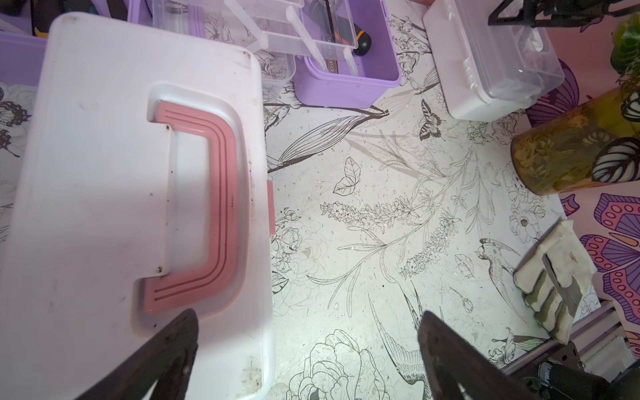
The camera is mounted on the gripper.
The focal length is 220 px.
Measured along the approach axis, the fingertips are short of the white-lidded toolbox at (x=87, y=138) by 0.074 m.
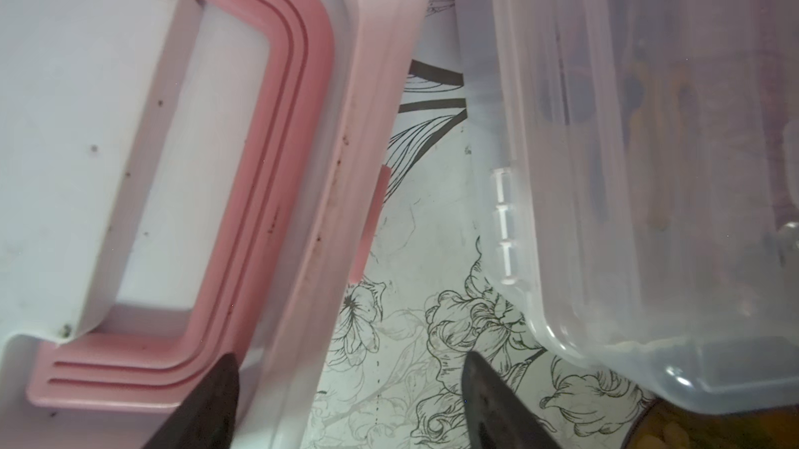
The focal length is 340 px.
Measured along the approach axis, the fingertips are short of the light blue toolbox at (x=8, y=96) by 0.020 m.
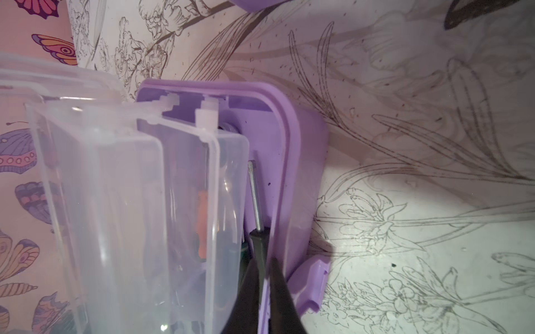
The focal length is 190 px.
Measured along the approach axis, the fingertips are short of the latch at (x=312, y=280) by 0.032 m.
